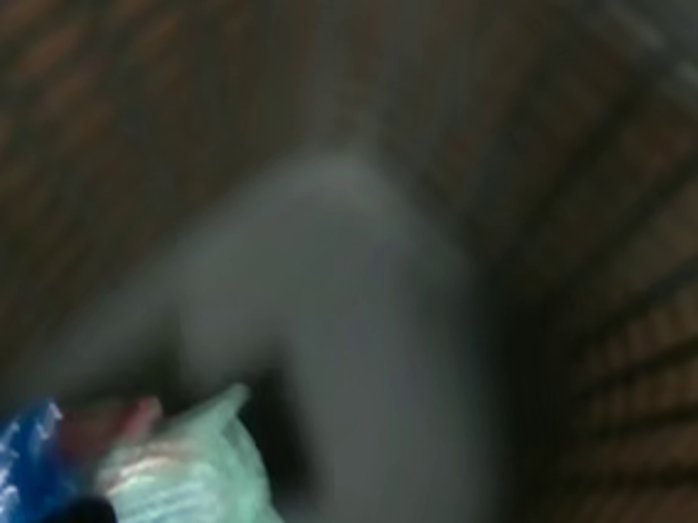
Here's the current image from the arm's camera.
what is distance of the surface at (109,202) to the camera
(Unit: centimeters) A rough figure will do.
38
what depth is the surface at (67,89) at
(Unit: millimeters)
304
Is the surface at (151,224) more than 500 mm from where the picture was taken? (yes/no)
No
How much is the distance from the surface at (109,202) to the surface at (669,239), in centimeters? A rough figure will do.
24
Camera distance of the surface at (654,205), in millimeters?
313
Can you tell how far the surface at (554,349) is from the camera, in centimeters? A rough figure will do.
45
